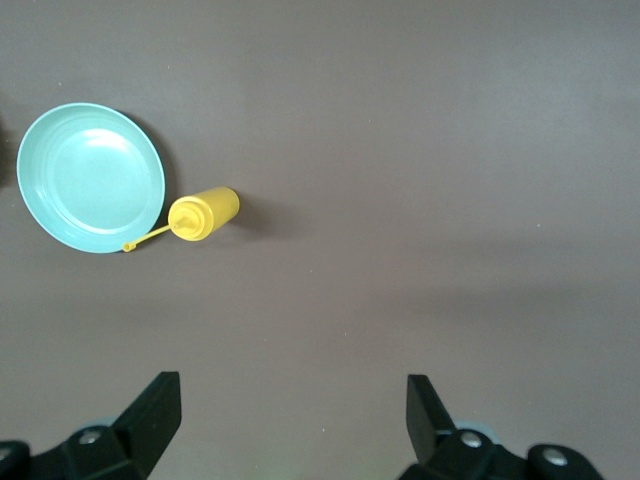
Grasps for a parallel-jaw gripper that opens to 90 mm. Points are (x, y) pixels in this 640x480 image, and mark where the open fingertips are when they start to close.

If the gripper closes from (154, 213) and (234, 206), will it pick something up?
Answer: Yes

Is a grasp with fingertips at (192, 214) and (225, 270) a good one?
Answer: No

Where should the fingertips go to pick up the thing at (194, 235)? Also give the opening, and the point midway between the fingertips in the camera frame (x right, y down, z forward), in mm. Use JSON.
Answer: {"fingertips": [[181, 187], [211, 245]], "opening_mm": 68, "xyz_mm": [-134, -27, 410]}

